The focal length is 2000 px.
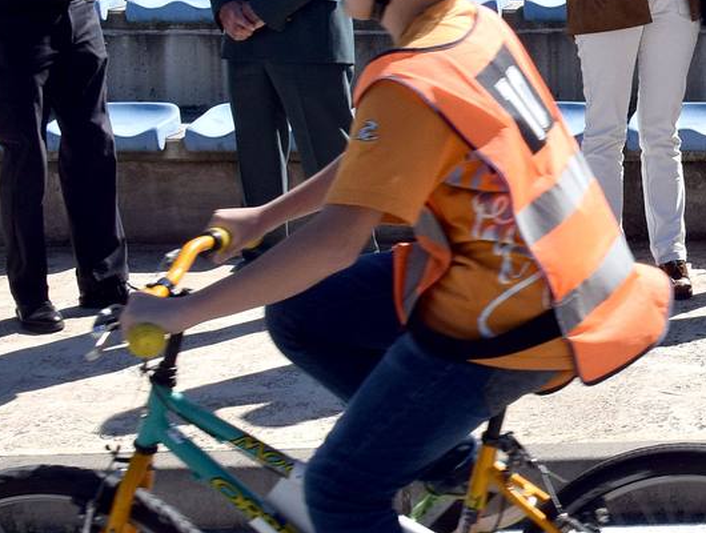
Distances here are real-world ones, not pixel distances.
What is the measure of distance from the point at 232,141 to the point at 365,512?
196 inches

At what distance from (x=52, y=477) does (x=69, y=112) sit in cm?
370

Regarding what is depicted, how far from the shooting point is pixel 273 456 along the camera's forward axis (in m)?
3.96

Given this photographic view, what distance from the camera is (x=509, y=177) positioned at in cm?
355

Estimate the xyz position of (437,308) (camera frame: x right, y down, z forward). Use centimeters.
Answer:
(16, 8, 367)

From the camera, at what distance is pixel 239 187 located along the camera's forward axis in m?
8.66

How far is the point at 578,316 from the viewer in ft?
11.9

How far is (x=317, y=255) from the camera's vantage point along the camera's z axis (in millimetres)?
3537

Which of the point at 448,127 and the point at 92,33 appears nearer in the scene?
the point at 448,127

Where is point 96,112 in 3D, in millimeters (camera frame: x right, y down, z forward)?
(-959, -576, 7563)

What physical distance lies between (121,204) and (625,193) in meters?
2.18

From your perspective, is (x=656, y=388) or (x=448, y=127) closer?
(x=448, y=127)

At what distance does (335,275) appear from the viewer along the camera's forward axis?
3.97m

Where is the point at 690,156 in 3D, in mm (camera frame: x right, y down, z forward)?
(1428, -466, 8398)

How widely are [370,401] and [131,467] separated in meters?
0.56

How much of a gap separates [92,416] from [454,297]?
10.2 feet

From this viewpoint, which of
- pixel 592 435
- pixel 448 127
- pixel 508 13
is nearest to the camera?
pixel 448 127

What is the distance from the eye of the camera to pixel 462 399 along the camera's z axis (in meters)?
3.67

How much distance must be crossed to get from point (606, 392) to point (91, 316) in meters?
2.21

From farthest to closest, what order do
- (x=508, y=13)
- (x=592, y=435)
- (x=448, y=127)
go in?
1. (x=508, y=13)
2. (x=592, y=435)
3. (x=448, y=127)

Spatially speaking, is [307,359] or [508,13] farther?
[508,13]

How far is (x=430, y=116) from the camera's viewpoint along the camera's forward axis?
3.48 m

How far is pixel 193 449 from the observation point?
403cm
